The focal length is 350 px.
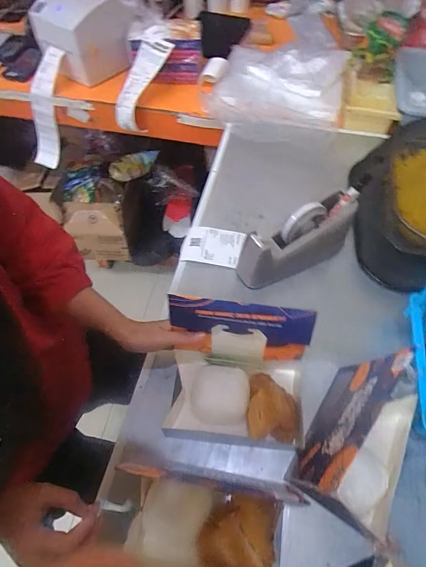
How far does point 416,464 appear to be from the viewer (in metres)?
0.446

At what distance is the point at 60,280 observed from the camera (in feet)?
1.430

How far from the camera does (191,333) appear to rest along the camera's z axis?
17.28 inches

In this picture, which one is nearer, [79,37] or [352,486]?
[352,486]

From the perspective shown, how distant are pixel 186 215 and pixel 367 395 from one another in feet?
3.879

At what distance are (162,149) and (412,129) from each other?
107.8cm

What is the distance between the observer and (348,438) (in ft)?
1.133

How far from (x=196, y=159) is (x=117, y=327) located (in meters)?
1.199

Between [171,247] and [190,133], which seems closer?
[190,133]

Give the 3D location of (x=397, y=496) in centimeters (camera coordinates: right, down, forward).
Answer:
(23.8, 27.6, 44.6)

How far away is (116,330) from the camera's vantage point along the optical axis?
0.441m

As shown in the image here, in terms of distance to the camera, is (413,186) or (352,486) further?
(413,186)

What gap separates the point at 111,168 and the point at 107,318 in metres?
0.981

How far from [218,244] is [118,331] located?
26.3cm

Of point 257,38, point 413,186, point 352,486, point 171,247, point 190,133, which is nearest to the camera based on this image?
point 352,486

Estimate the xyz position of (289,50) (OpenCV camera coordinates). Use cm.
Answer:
(20.4, -62.0, 91.6)

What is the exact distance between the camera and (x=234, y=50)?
92.7cm

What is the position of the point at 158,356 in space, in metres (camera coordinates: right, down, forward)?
(-0.082, 0.110, 0.520)

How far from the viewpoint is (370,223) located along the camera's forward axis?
61.4cm

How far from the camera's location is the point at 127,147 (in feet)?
4.839

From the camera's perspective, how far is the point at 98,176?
1.314 meters

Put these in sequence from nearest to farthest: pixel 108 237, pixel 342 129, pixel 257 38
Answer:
1. pixel 342 129
2. pixel 257 38
3. pixel 108 237

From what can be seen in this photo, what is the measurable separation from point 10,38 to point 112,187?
504mm
